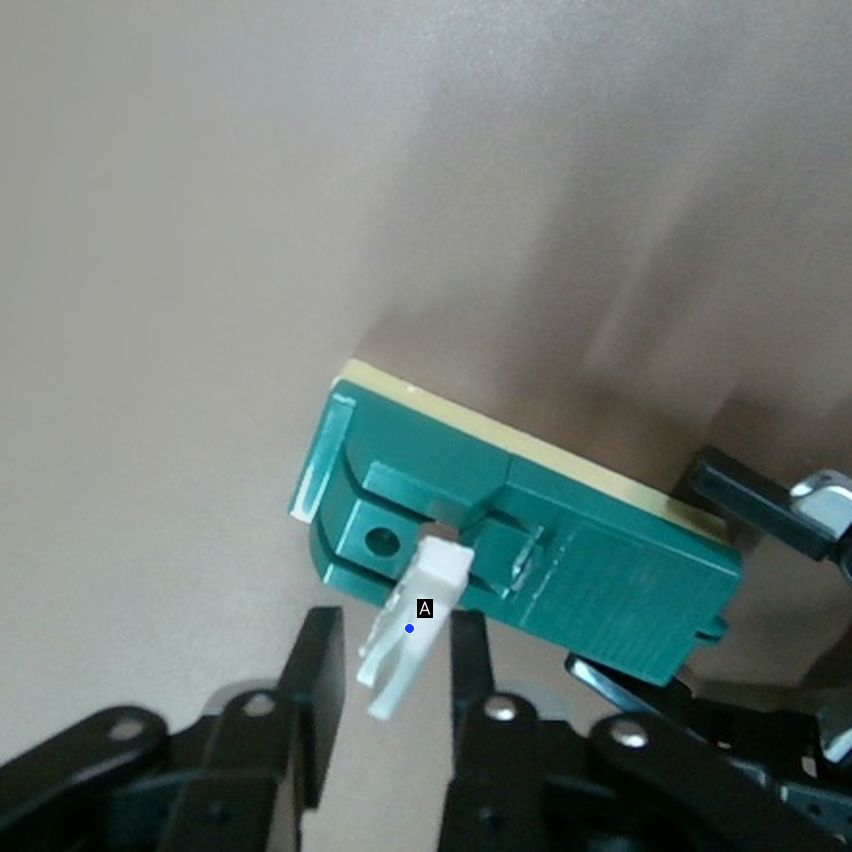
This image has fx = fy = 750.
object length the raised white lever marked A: 3.7 cm.
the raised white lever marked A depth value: 15.4 cm.
